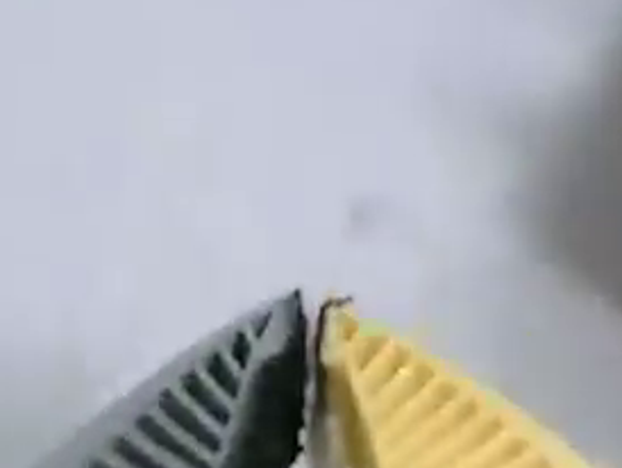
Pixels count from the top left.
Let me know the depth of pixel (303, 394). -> 12.8 cm from the camera.
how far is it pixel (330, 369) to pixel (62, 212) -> Best guess: 14.7 cm.
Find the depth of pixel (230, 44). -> I'd say 29.6 cm.
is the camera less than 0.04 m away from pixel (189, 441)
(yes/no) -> No
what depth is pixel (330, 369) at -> About 12.4 cm.
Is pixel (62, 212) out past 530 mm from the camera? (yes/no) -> No
